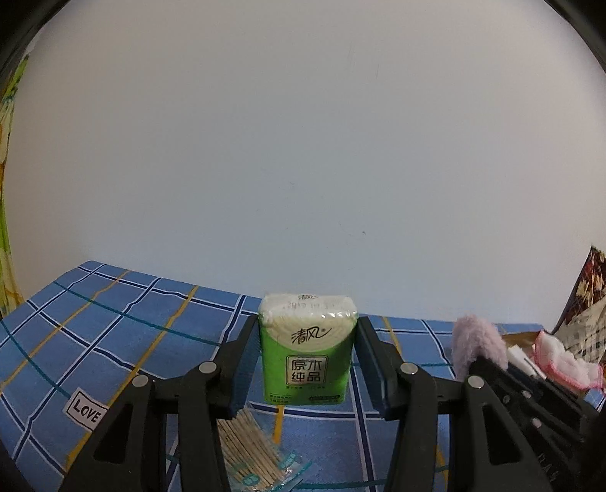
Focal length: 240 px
Question: Quick one: depth of the spot at (258, 140)? Use inches. A rough figure will do.
Answer: 12

Question: Let me know the depth of the spot at (372, 118). Use inches. A rough figure will do.
Answer: 11

Question: Estimate depth: the spot at (305, 235). Use inches. A rough figure will do.
Answer: 14

